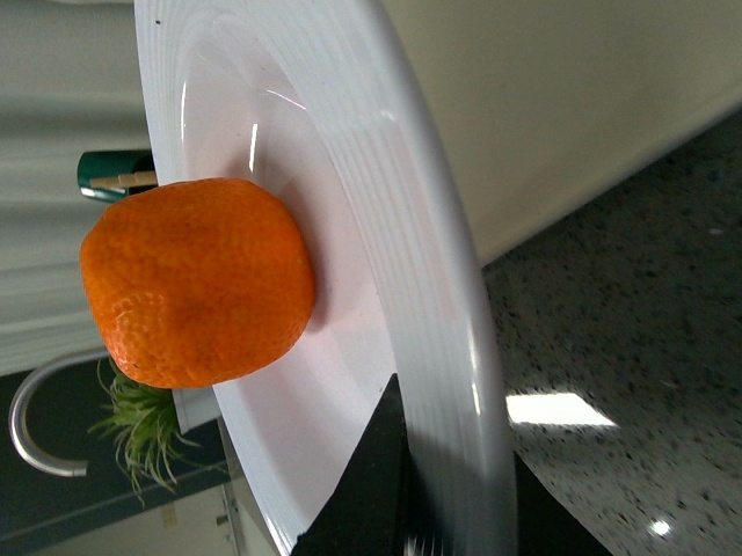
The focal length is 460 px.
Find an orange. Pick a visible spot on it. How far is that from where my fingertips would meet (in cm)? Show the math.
Where the fingertips would meet: pixel (407, 387), depth ≈ 10.0 cm
Orange: pixel (197, 269), depth ≈ 12.9 cm
Forward = object depth − fingertip depth = 12.9 − 10.0 = 2.9 cm
Right of the fingertips ≈ -5.6 cm
Down from the fingertips ≈ -2.6 cm
Straight-line distance = √(forward² + right² + down²) = √(2.9² + (-5.6)² + (-2.6)²) = 6.8 cm
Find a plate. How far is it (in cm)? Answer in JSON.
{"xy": [395, 301], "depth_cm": 6.7}
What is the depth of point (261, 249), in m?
0.141
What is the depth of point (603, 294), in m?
0.133
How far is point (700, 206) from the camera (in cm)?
10.5
